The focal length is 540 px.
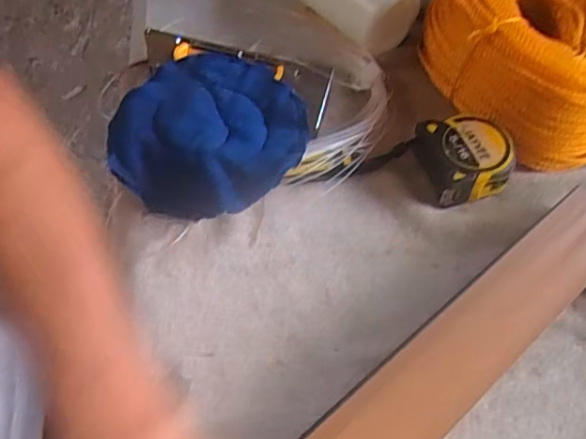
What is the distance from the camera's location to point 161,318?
35.6cm

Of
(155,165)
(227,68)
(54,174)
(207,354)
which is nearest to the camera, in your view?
(54,174)

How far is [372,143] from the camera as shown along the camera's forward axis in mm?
437

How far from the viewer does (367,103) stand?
475 millimetres

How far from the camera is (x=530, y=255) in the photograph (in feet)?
1.190

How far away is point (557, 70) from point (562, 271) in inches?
5.91

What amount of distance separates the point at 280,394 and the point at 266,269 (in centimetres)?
9.0

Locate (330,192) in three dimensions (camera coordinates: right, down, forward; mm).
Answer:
(29, -21, 423)

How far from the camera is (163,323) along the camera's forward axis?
35.4 centimetres

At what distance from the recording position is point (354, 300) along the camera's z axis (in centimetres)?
37.5

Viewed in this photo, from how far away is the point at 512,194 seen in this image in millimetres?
428

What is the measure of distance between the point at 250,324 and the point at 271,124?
0.165 meters

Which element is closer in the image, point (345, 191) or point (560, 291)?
point (560, 291)

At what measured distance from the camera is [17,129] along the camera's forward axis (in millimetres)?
279

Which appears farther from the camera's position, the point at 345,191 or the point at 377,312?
the point at 345,191

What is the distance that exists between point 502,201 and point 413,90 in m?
0.148

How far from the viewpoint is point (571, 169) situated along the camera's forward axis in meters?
0.440

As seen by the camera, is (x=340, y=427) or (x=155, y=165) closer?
(x=340, y=427)

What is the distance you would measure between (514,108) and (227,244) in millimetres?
245

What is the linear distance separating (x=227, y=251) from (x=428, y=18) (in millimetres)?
293

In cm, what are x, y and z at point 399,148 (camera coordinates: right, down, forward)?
(8.7, -5.8, 43.8)

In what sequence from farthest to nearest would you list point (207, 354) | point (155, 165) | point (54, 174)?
1. point (155, 165)
2. point (207, 354)
3. point (54, 174)

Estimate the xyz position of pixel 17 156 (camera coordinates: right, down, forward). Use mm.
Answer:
(-138, -32, 271)
